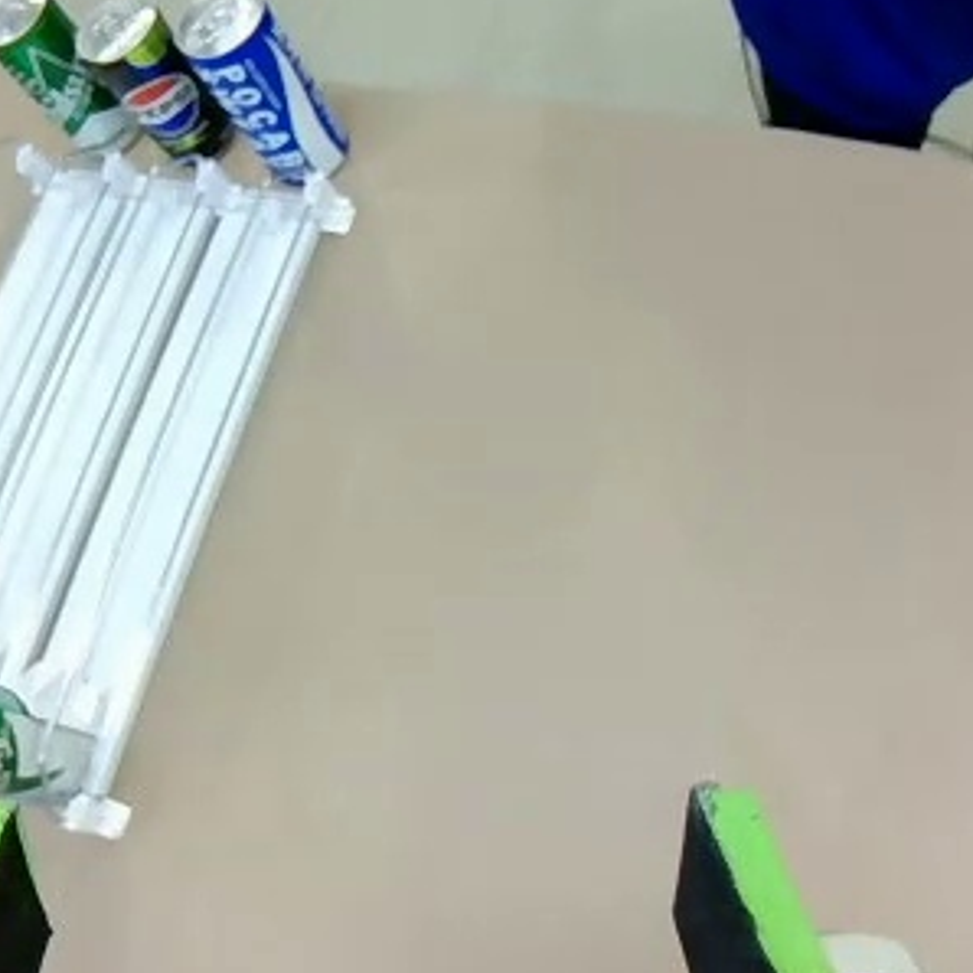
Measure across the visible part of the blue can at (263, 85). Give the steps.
True size ≈ 4.6 cm
Edge pixels: (228, 109), (298, 62)
Size in the image = √((298 - 228)² + (109 - 62)²) = 84 px
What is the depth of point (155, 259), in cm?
71.5
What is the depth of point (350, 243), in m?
0.678
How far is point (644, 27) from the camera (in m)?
1.763
